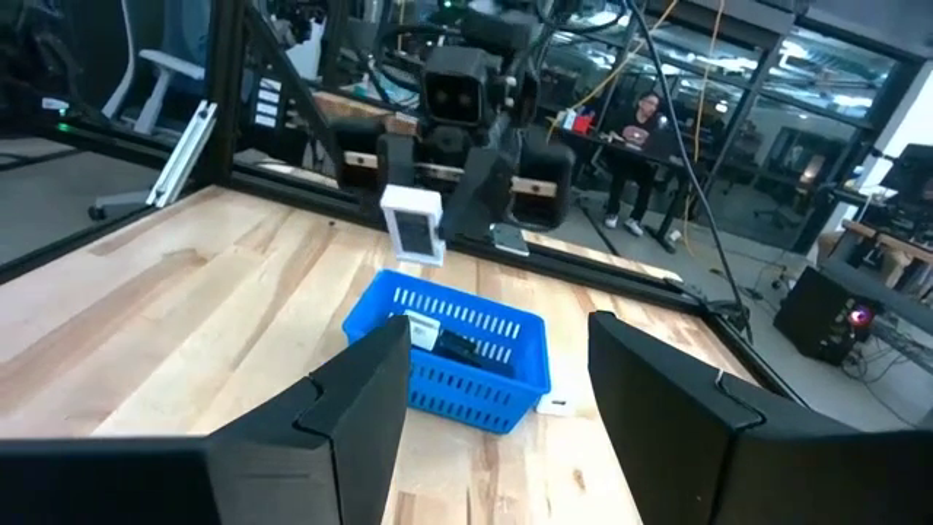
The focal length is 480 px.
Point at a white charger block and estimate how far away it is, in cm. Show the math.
Pixel: (413, 209)
Edges: (388, 227), (438, 223)
Size in pixels = √((438 - 388)² + (227 - 223)²) = 50 px
Real size ≈ 3.2 cm
Distance = focal length · real size / size in pixels = 480 · 3.2 / 50 = 30.7 cm
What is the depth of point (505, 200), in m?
0.35
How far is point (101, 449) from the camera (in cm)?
3.4
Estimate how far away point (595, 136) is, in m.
4.07
